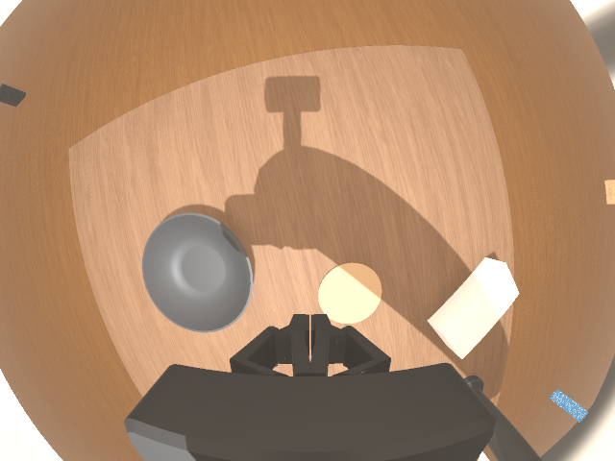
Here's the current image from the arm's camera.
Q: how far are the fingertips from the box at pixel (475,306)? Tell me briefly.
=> 30.3 centimetres in a straight line.
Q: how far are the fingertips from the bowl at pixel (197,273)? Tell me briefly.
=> 24.6 centimetres in a straight line.
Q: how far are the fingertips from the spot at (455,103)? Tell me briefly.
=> 42.7 centimetres in a straight line.
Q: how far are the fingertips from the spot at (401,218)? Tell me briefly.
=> 25.0 centimetres in a straight line.
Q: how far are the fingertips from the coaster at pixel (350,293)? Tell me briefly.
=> 20.3 centimetres in a straight line.
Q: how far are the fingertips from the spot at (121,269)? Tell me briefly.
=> 37.1 centimetres in a straight line.
